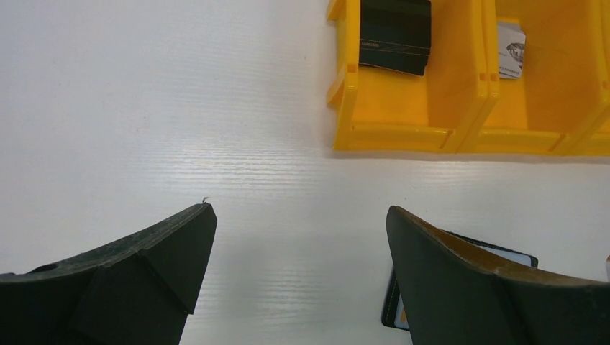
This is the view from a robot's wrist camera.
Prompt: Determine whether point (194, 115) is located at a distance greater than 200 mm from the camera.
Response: Yes

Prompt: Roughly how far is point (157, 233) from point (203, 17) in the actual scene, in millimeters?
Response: 267

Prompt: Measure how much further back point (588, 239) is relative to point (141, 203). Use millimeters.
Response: 71

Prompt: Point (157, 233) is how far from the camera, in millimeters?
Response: 102

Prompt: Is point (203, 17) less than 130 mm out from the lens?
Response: No

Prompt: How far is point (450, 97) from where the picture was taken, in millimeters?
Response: 286

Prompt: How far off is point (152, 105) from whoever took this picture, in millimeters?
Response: 284

